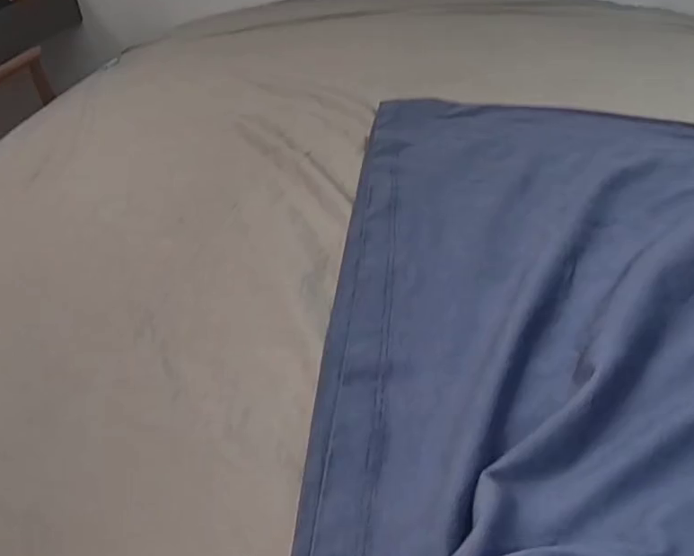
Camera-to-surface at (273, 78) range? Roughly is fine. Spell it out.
sixty-four centimetres

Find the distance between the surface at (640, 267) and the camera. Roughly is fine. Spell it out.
twenty-five centimetres

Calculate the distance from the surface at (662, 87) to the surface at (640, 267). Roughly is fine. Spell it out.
forty-three centimetres

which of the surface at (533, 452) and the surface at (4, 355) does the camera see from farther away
the surface at (4, 355)

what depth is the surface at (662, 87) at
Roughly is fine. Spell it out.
fifty-four centimetres

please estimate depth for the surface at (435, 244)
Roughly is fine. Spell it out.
thirty centimetres

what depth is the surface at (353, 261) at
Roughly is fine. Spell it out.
thirty centimetres

